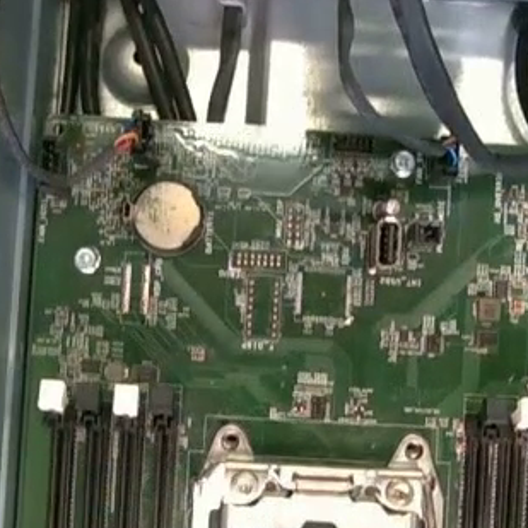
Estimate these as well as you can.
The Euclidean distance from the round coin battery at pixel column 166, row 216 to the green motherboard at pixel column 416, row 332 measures 3 inches.
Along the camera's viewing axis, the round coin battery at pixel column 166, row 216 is 8 inches out.
